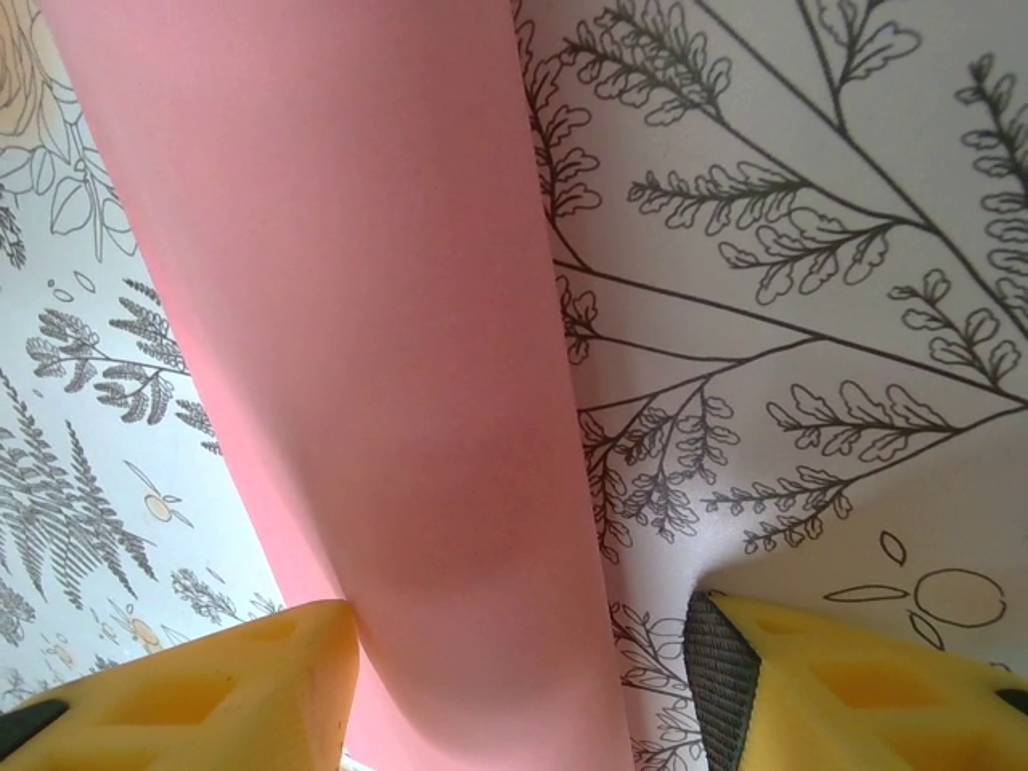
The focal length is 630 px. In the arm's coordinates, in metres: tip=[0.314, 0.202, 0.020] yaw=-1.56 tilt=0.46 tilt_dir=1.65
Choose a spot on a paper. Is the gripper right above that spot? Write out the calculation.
Paper: at (354, 322)
Where the gripper would land: (530, 617)
Gap right in the image ≈ -0.024 m
Gap up in the image ≈ 0.044 m
Image right, in the arm's axes = (cos(yaw), sin(yaw)) = (cos(-1.56), sin(-1.56)) = (0.011, -1.000)
Image up, in the arm's axes = (-sin(yaw), cos(yaw)) = (1.000, 0.011)
Move = gap right · image right + gap up · image up = -0.024 · (0.011, -1.000) + 0.044 · (1.000, 0.011) = (0.044, 0.024) m
New position = tip + move = (0.314, 0.202) + (0.044, 0.024) = (0.358, 0.226) m
Distance to move = √(0.044² + 0.024²) = 0.050 m
Lined up (within 0.02 m)? 0.050 ≥ 0.02, so no
